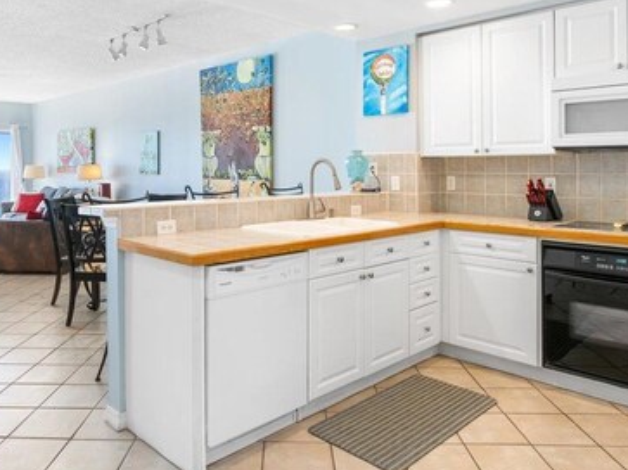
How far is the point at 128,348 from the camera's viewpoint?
2.45 meters

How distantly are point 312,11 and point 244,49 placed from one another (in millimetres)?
2932

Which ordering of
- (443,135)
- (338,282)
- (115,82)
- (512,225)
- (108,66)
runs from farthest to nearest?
(115,82), (108,66), (443,135), (512,225), (338,282)

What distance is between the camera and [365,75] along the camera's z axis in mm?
4029

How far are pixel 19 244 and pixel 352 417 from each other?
4.86 meters

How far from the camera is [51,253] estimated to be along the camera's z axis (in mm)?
5881

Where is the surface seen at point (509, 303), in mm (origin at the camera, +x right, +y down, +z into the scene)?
(1131, 385, 3189)

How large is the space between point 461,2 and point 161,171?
5248mm

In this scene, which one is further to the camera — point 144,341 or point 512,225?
point 512,225

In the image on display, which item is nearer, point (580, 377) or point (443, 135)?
point (580, 377)

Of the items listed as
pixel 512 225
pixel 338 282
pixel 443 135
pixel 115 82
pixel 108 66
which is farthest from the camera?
pixel 115 82

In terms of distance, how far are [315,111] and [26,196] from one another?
560 cm

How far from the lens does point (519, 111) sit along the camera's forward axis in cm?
332

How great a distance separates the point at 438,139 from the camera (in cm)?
372

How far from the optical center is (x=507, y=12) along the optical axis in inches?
129

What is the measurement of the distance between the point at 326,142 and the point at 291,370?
10.5ft

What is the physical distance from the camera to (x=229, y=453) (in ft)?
7.57

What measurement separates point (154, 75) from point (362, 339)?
19.5 ft

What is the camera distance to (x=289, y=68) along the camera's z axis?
18.1 ft

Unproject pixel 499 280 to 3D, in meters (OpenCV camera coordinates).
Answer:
(1.09, 0.26, 3.22)

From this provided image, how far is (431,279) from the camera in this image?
334 centimetres

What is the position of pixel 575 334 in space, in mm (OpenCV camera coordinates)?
(1392, 520, 2974)

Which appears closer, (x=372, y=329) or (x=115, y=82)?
(x=372, y=329)
